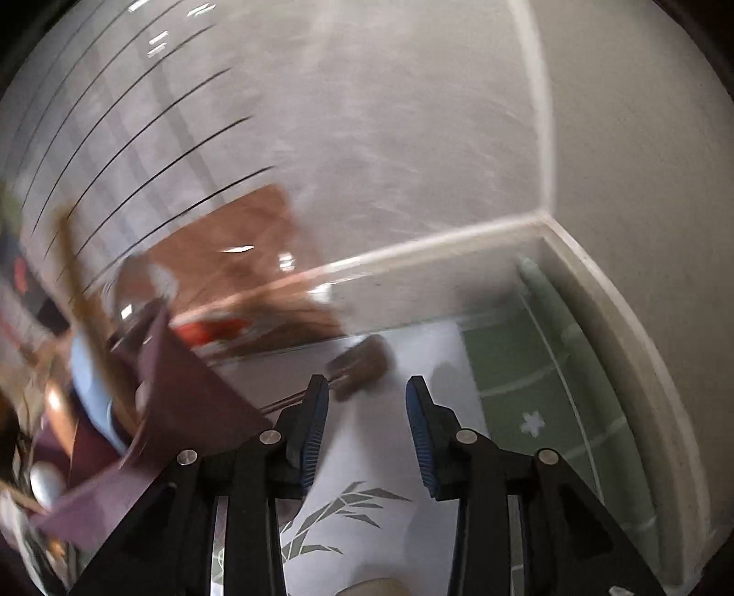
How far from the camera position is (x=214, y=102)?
9.8 centimetres

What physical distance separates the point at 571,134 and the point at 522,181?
52 mm

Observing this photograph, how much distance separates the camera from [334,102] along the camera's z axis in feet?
0.353

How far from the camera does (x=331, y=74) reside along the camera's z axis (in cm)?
9.7

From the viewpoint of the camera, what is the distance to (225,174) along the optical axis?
129mm

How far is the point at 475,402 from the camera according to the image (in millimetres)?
141

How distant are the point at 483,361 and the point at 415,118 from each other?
5.49 inches

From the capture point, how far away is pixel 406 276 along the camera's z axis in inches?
6.67

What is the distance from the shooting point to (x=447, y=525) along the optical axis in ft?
0.329

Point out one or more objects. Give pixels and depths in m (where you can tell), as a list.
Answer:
- holder (184, 408)
- brown-ended utensil (363, 365): 0.180 m

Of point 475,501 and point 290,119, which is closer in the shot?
point 475,501

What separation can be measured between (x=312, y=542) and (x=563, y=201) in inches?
8.75

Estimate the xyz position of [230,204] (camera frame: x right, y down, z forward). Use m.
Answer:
(-0.078, -0.062, 0.142)

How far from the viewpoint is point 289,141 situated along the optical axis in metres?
0.121

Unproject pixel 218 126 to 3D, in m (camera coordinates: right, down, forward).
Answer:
(-0.077, -0.096, 0.109)

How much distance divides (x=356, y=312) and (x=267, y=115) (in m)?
0.133

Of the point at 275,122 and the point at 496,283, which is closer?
the point at 275,122

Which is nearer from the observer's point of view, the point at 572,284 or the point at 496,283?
the point at 572,284
